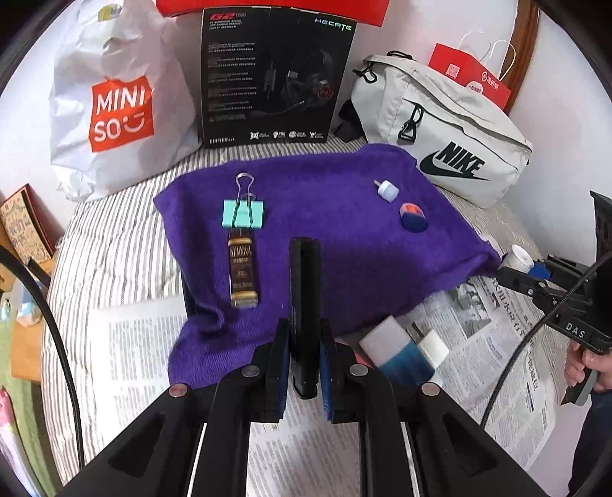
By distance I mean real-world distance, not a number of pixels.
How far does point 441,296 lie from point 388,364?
124 mm

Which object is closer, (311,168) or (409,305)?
(409,305)

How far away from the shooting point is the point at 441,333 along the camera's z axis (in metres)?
0.204

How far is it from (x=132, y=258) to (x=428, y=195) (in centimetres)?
38.9

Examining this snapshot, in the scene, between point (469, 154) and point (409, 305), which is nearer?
point (409, 305)

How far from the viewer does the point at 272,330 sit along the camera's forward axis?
18.2 centimetres

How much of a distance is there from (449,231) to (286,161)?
0.773 feet

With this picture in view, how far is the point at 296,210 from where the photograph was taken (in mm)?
260

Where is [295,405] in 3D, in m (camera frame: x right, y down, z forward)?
(-0.005, 0.106, 0.156)

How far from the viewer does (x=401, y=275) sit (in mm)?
231

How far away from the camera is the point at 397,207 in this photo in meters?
0.292

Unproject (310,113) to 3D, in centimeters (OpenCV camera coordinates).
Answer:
(1.2, -24.3, 31.8)

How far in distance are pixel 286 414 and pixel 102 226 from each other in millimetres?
300

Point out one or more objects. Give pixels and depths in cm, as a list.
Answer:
- slim black case (304, 306): 10.4 cm
- amber bottle (242, 272): 19.6 cm

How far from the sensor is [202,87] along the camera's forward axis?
0.231 metres

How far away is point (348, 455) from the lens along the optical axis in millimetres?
133

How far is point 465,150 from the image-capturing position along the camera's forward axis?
28.6cm

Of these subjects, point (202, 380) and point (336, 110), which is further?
point (336, 110)
